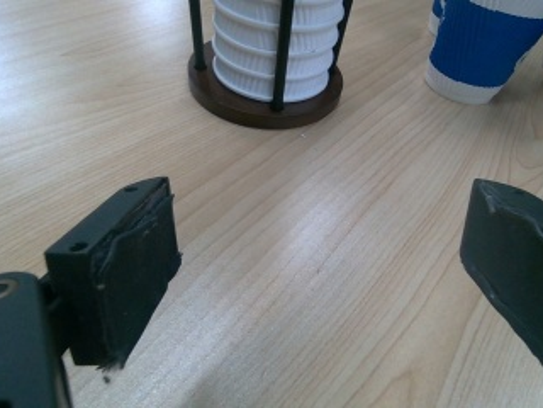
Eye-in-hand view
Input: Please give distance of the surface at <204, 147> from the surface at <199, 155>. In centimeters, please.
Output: approx. 0.8 centimeters
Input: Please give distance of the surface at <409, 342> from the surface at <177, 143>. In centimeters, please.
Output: approx. 15.9 centimeters
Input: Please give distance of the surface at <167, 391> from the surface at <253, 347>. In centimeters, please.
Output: approx. 3.4 centimeters
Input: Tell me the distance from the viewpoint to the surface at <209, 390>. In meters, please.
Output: approx. 0.132 meters
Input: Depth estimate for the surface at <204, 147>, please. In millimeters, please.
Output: approx. 216 millimeters
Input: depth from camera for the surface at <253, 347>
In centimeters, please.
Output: approx. 14.3 centimeters
